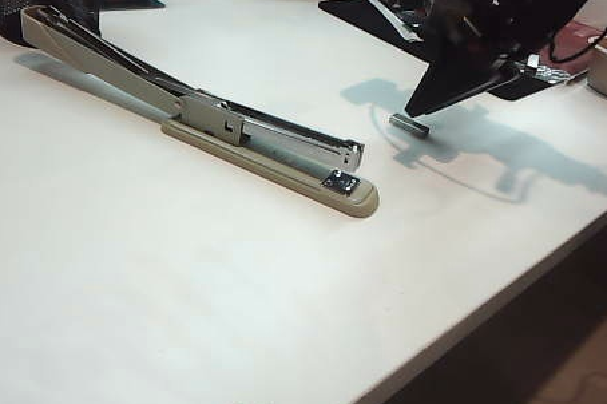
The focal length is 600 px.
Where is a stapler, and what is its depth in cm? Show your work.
Location: (310, 161)
Edge pixels: (22, 32), (376, 188)
Span in the image = sqrt((376 - 22)**2 + (188 - 32)**2) = 387 px
Actual span ~ 29.0 cm
Distance = focal length * actual span / span in the image = 600 * 29.0 / 387 = 45.0 cm
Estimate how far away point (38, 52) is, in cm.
49.5
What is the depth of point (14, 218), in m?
0.325
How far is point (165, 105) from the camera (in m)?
0.432
